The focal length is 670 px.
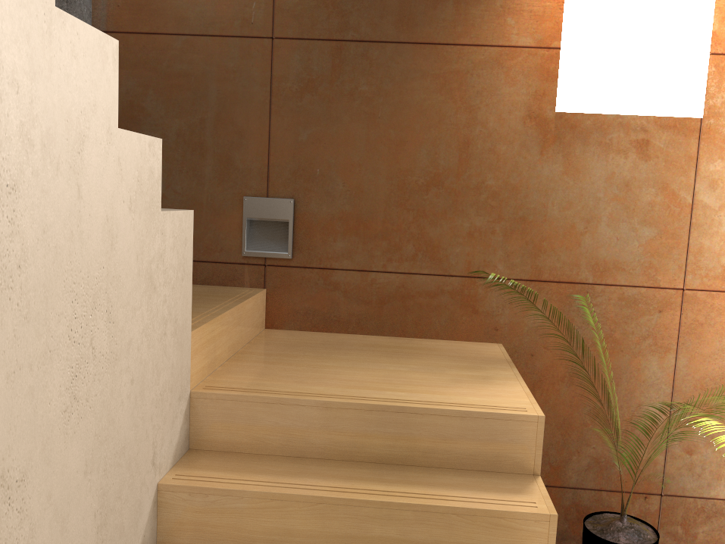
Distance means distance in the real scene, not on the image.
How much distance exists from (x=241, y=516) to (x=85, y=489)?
0.50m

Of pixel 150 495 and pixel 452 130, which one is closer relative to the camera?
pixel 150 495

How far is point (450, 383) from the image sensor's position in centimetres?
224

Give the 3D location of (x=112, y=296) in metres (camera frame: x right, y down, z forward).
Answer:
(-0.54, 0.05, 1.46)

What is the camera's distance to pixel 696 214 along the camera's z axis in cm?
280

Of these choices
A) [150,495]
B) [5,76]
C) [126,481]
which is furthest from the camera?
[150,495]

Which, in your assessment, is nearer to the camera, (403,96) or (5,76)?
(5,76)

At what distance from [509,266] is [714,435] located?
1.16m

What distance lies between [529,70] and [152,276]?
1.86 meters

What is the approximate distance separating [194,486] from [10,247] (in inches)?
36.6

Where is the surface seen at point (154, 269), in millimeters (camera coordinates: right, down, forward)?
(-520, -7, 1683)

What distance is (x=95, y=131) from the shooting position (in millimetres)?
1341

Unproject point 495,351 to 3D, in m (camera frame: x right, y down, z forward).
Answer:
(0.55, 0.33, 2.77)

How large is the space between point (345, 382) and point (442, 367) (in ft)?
1.43

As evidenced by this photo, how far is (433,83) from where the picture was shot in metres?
2.84

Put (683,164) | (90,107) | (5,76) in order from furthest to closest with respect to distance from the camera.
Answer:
(683,164)
(90,107)
(5,76)

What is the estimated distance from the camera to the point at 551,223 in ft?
9.38

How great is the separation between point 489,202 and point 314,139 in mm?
800

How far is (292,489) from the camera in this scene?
179 cm

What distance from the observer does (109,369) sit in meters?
1.46

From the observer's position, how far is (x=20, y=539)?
1.15 metres

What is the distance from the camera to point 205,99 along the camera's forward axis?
2.92 m

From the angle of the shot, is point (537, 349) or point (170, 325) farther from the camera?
point (537, 349)
